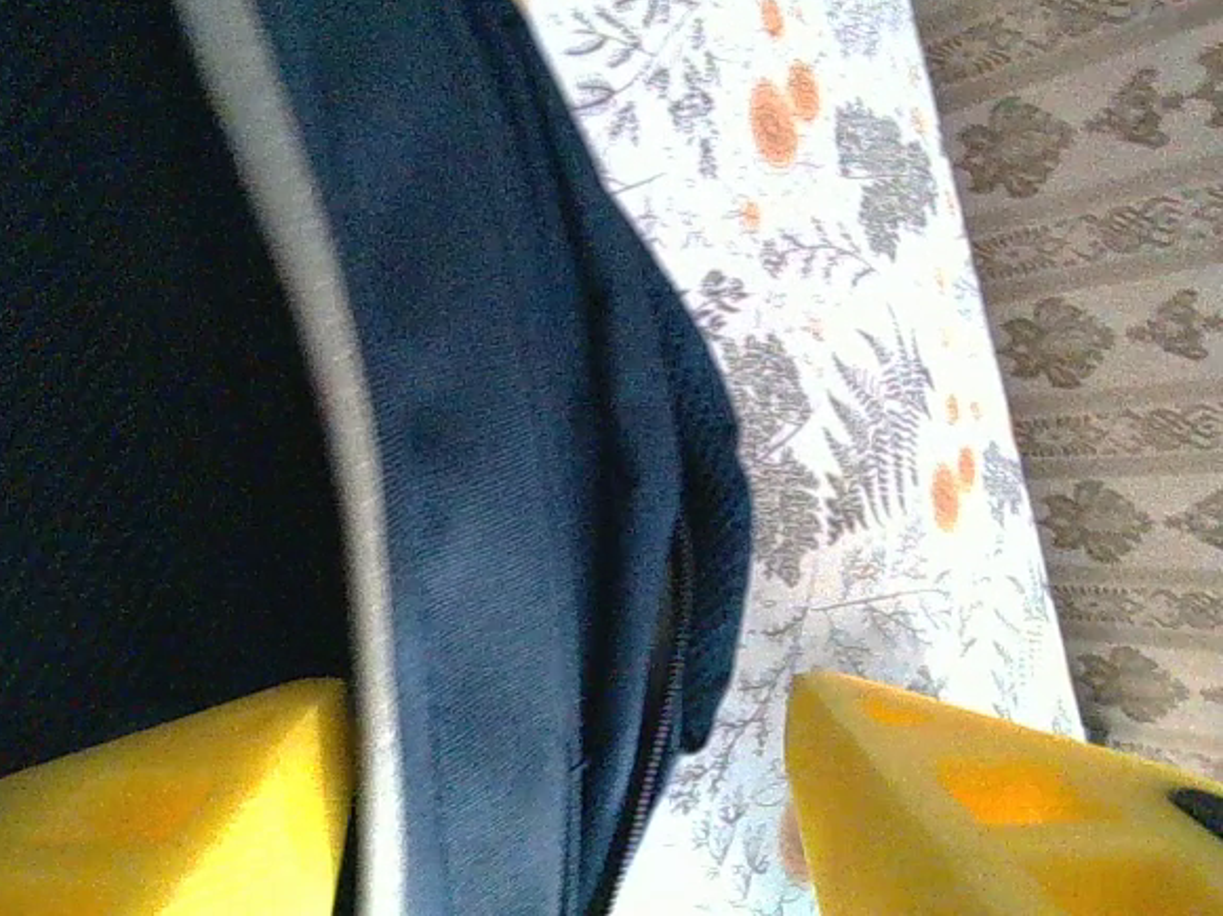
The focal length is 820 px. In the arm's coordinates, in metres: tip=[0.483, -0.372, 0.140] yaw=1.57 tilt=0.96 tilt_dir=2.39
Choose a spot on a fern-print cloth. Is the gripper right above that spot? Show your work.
Fern-print cloth: pixel (729, 47)
Spot straight below the gripper: (191, 649)
Offset right in the image ≈ 0.206 m
Offset up in the image ≈ 0.237 m
Image right, in the arm's axes = (cos(yaw), sin(yaw)) = (cos(1.57), sin(1.57)) = (0.001, 1.000)
Image up, in the arm's axes = (-sin(yaw), cos(yaw)) = (-1.000, 0.001)
Move = offset right · image right + offset up · image up = 0.206 · (0.001, 1.000) + 0.237 · (-1.000, 0.001) = (-0.237, 0.206) m
Target = tip + move = (0.483, -0.372) + (-0.237, 0.206) = (0.246, -0.166) m
Length of the move = √((-0.237)² + 0.206²) = 0.314 m
Lined up (within 0.02 m)? 0.314 ≥ 0.02, so no
